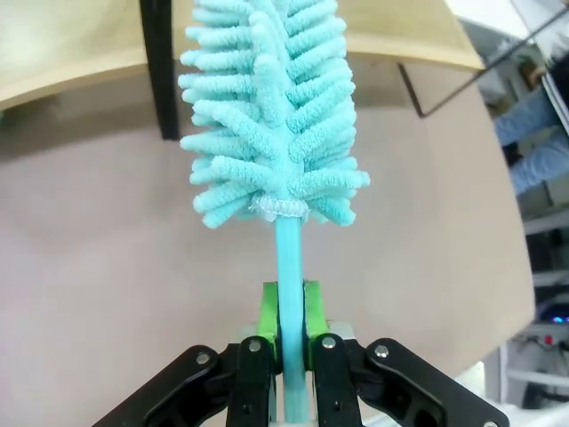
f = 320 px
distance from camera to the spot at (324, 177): 114mm
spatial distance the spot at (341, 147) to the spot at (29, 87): 268mm
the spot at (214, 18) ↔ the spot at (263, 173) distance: 74mm
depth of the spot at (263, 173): 110mm
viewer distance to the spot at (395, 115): 486mm
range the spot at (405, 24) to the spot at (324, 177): 329mm
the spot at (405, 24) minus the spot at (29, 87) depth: 123mm
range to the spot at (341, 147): 120mm
